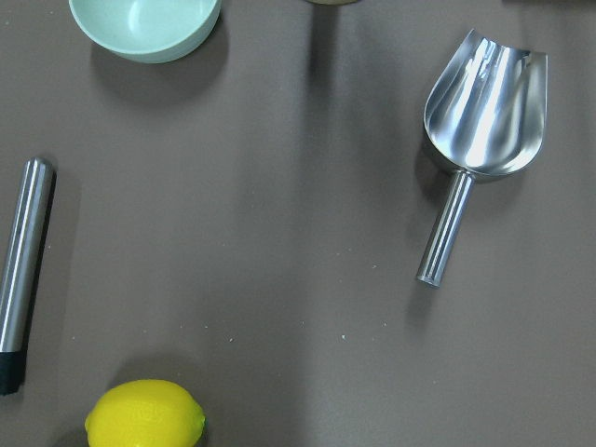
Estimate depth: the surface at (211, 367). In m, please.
0.371 m
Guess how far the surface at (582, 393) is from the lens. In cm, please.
34.9 cm
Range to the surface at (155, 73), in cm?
41.3 cm
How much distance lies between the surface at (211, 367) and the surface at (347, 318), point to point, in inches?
4.9 in
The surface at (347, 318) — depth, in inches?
14.5 in
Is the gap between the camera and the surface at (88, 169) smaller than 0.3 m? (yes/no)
no
